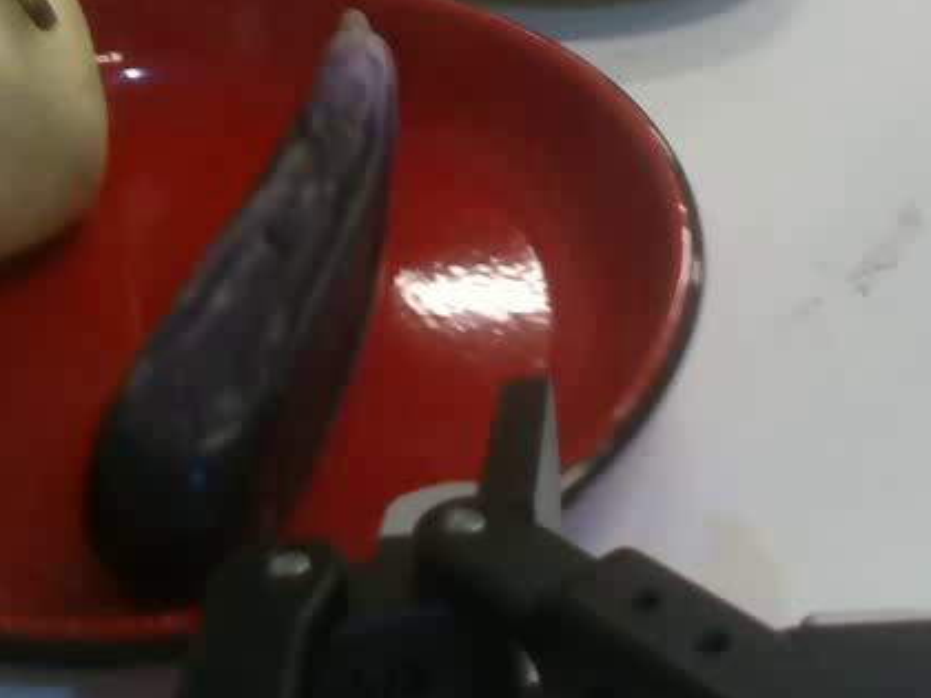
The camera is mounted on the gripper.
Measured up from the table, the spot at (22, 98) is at 0.06 meters.
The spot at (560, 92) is 0.03 meters above the table.
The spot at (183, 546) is 0.03 meters above the table.
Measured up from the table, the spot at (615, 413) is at 0.03 meters.
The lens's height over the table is 0.24 meters.
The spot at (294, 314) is 0.04 meters above the table.
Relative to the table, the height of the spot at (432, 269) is 0.00 meters.
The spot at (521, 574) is 0.14 meters above the table.
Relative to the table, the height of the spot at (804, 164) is 0.00 meters.
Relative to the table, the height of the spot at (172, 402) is 0.04 meters.
